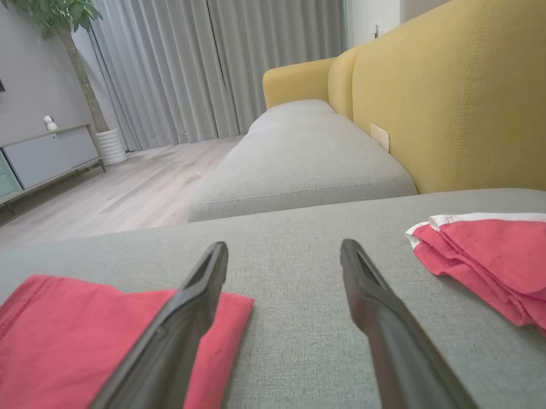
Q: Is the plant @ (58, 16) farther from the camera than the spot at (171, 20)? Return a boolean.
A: False
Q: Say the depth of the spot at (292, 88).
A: From where the picture was taken, the spot at (292, 88) is about 2.77 m away.
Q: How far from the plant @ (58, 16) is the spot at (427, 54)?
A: The distance separating the spot at (427, 54) and the plant @ (58, 16) is roughly 3.53 m.
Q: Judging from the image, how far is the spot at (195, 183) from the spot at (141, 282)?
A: The estimated distance from the spot at (141, 282) to the spot at (195, 183) is 1.80 m.
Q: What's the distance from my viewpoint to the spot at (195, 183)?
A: Judging by eye, the spot at (195, 183) is 2.05 m from the camera.
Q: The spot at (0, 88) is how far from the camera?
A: The distance between the lens and the spot at (0, 88) is 2.26 m.
